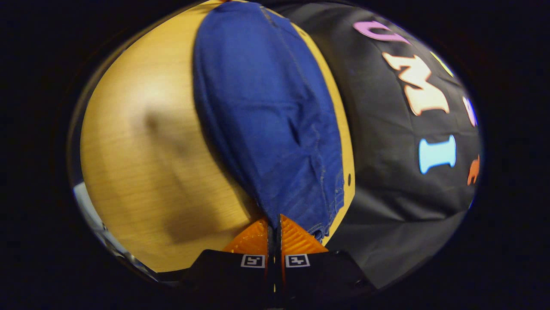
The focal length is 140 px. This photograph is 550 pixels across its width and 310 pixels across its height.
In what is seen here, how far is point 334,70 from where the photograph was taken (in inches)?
20.73

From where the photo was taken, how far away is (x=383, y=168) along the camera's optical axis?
1.676ft

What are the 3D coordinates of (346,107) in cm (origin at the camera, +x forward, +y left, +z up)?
(56.4, -34.3, 28.5)

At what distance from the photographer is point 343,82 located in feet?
1.713

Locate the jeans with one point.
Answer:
(262, 112)

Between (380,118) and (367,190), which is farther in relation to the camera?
(367,190)

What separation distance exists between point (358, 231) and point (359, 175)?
0.401 metres

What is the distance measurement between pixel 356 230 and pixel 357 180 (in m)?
0.367

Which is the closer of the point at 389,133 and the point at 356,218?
the point at 389,133

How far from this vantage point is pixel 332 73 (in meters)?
0.541

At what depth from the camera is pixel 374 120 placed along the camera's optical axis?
0.484m

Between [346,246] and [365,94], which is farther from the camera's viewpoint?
[346,246]

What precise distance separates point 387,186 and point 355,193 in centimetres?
19.6

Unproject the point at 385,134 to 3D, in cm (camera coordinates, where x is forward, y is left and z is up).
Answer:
(46.5, -49.5, 12.7)

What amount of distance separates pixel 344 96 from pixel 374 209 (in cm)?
72.6

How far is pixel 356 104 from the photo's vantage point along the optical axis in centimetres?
52.1

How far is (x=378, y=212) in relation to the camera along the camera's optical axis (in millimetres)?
575

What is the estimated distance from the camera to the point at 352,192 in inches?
22.07
